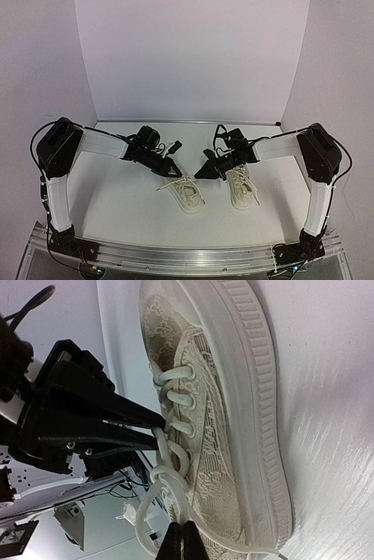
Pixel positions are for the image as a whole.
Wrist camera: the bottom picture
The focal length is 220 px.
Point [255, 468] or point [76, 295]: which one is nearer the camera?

point [255, 468]

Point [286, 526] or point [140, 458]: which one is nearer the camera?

point [286, 526]

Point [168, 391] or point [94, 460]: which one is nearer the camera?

point [168, 391]

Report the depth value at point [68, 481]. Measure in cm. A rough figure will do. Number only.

47

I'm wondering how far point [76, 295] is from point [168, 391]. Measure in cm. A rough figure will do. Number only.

54

